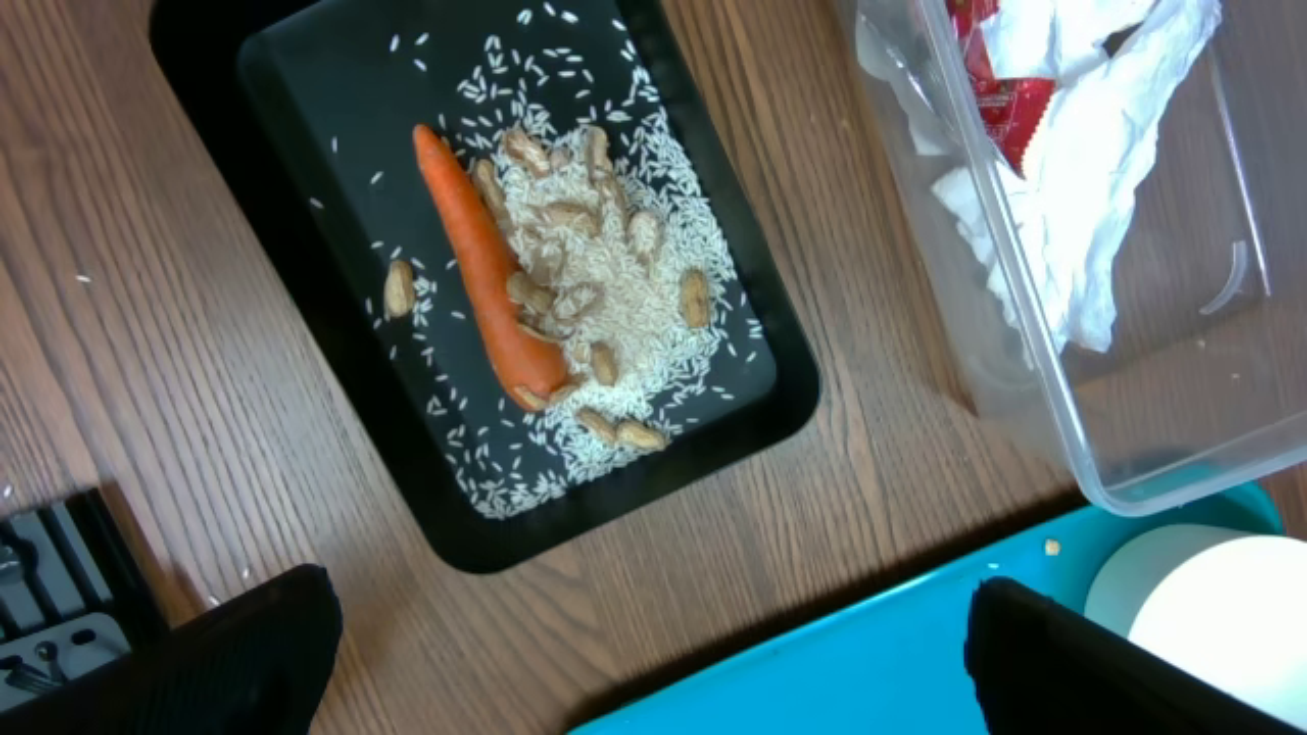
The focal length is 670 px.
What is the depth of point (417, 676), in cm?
34.7
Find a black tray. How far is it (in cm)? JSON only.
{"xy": [497, 540], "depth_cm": 33.3}
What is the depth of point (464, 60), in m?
0.298
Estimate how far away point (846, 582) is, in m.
0.348
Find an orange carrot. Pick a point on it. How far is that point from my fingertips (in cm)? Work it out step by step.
Where the fingertips would meet: at (650, 604), depth ~ 9.5 cm
Orange carrot: at (527, 360), depth ~ 30.4 cm
Ahead = object depth - fingertip depth = 30.4 - 9.5 = 20.9 cm
Right of the fingertips ~ -5.8 cm
Down from the fingertips ~ -3.8 cm
Straight-line distance = sqrt(ahead**2 + right**2 + down**2) = sqrt(20.9**2 + (-5.8)**2 + (-3.8)**2) = 22.0 cm
